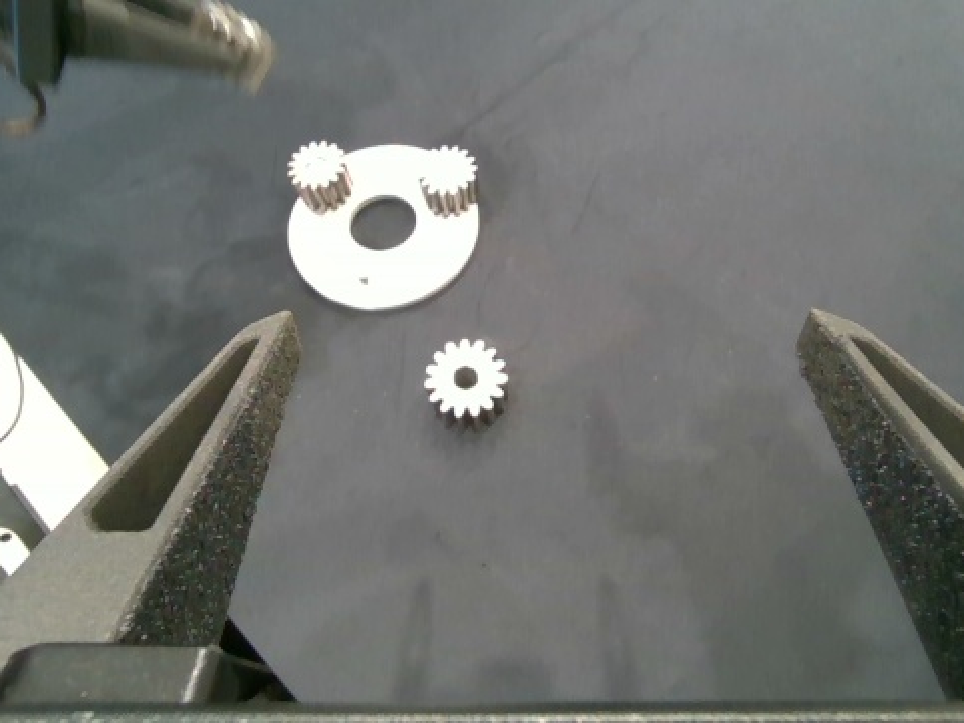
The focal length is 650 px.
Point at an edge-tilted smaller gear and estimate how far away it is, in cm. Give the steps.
Position in the image: (450, 169)
Edge pixels: (448, 147), (448, 213)
Span in the image = 213 - 147 = 66 px
Physical span ≈ 4.5 cm
Distance = focal length × physical span / span in the image = 650 × 4.5 / 66 = 44.3 cm
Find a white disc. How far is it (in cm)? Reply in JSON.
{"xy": [370, 280], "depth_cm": 45.4}
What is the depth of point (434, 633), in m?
0.374
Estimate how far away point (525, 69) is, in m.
0.528
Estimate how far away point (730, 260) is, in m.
0.452
